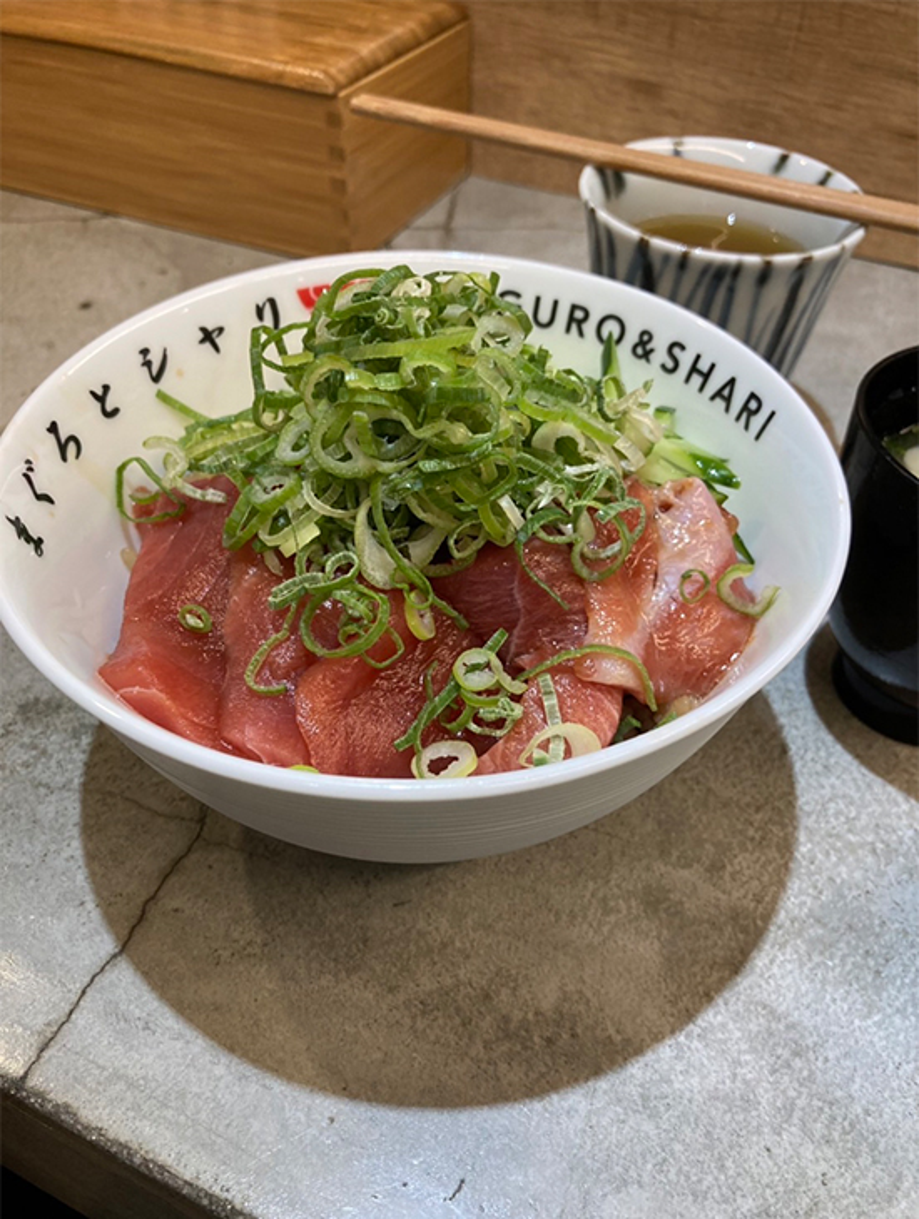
The camera sees the point at x=831, y=809 at a depth of 31.2 cm.
Given the raw tuna slice @ x=156, y=628 and the blue and white patterned cup @ x=724, y=276, the farther one from the lens is the blue and white patterned cup.
The picture puts the point at x=817, y=842 at a depth of 30.6 cm.
The straight-line distance between the raw tuna slice @ x=156, y=628 and the blue and white patterned cup @ x=724, y=276 is 19.0 cm.
Seen from the camera, the point at x=670, y=989 lies at a depth of 28.0 cm.
The picture puts the point at x=134, y=528 at a depth of 31.3 cm.
The distance from the point at x=831, y=809 to the point at x=817, y=842 is 1.1 cm.
